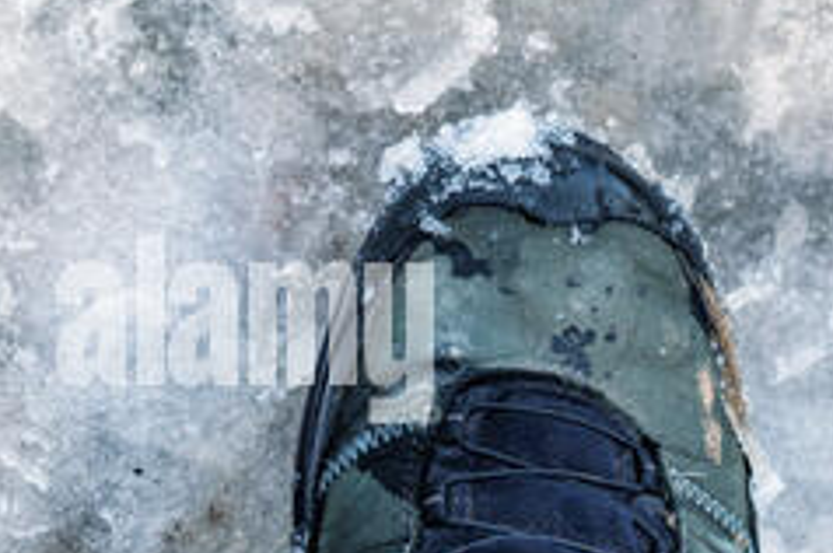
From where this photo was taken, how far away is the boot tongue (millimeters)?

536

